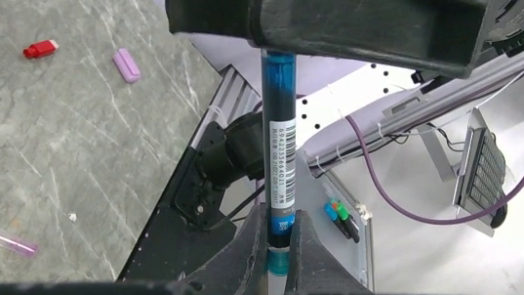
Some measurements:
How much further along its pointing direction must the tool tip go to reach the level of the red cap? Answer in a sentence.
Only counting the approach direction, the red cap is forward of the fingertip plane by 28.9 cm.
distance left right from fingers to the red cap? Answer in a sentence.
With respect to the gripper tips, the lateral displacement of the red cap is 29.1 cm left.
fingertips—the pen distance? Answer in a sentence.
The straight-line distance between the gripper tips and the pen is 5.1 cm.
